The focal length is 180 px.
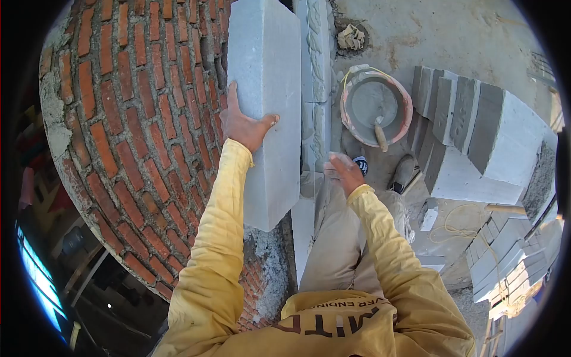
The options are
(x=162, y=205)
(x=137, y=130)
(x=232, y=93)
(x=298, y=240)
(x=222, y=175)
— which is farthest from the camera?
(x=298, y=240)

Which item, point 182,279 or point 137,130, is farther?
point 137,130

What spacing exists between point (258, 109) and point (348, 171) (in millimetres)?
242

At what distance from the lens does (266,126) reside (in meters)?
0.346

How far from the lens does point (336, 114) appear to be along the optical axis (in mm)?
845

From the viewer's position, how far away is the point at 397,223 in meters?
0.523

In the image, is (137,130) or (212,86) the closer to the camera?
(137,130)

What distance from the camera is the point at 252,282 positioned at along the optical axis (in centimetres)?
126.0

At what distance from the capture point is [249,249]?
117.2 centimetres

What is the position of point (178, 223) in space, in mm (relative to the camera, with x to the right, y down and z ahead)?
(-438, 196, 601)

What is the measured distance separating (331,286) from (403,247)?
229mm

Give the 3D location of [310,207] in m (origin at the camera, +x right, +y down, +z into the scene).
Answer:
(0.077, 0.132, 0.688)

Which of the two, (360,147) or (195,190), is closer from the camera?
(195,190)

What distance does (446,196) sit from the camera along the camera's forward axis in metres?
0.471

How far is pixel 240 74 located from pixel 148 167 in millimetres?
421

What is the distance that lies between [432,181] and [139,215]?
0.997 meters

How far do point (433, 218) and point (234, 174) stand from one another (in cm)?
114.3

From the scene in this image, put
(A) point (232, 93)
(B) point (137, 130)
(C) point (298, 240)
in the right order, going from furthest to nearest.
(C) point (298, 240), (B) point (137, 130), (A) point (232, 93)

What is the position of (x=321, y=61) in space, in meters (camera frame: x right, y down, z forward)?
(0.112, -0.405, 0.566)

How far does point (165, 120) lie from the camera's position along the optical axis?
507mm

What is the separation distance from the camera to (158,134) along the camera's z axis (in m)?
0.483

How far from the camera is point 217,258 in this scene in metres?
0.254

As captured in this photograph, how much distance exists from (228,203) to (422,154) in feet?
2.312
